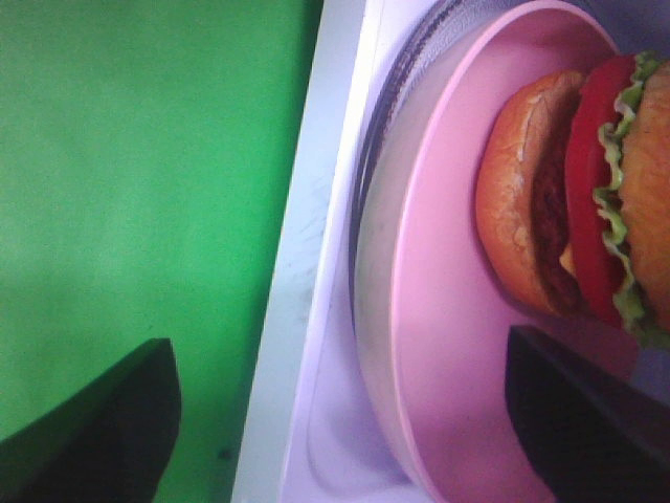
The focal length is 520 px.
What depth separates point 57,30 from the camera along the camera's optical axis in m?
0.16

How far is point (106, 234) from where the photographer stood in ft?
0.57

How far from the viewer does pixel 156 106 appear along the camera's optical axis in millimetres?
180

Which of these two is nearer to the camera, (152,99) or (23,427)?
(23,427)

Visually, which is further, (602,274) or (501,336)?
(501,336)

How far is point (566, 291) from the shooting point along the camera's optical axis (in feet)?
0.65

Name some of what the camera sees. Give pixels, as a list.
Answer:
- white sill (298, 293)
- clear glass turntable (376, 126)

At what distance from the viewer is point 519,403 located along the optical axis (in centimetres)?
11.0

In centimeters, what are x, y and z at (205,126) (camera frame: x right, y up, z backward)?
(-4.7, 3.9, -19.2)

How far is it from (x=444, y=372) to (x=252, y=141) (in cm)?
12.1

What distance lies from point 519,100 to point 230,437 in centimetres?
17.7

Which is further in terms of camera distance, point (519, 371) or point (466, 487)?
point (466, 487)

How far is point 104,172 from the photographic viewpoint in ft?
0.56

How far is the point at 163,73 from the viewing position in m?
0.18

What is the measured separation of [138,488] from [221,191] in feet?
0.38

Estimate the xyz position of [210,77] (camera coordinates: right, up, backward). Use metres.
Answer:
(-0.045, 0.057, -0.191)

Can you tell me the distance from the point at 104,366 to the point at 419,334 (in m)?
0.13

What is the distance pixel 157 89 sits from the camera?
0.588 feet
